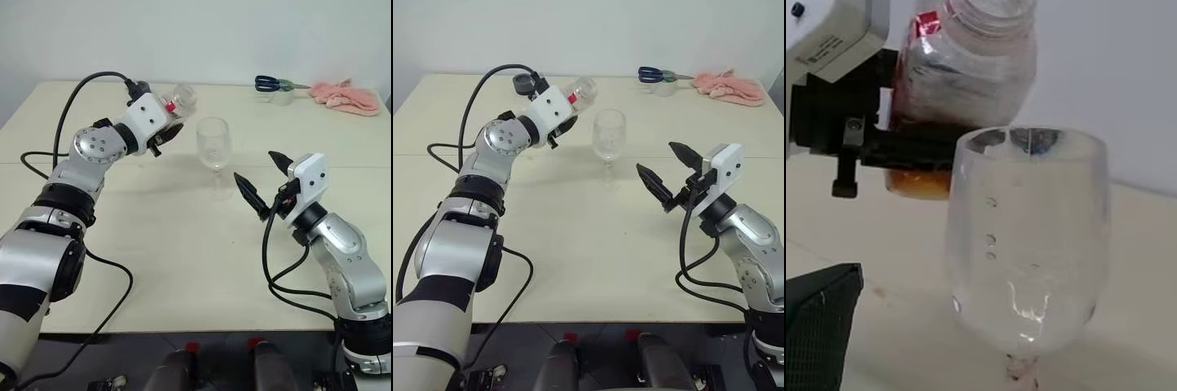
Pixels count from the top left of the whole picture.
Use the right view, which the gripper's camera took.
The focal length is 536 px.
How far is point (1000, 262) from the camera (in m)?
0.196
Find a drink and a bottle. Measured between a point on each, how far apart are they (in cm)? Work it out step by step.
Drink: pixel (917, 183), depth ≈ 26.5 cm
Bottle: pixel (965, 55), depth ≈ 21.3 cm
Gap across the image ≈ 5.3 cm
Depth gap = 26.5 - 21.3 = 5.2 cm
Straight-line distance = sqrt(gap across the image^2 + depth gap^2) = sqrt(5.3^2 + 5.2^2) = 7.4 cm
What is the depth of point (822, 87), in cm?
22.8
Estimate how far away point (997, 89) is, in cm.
22.6
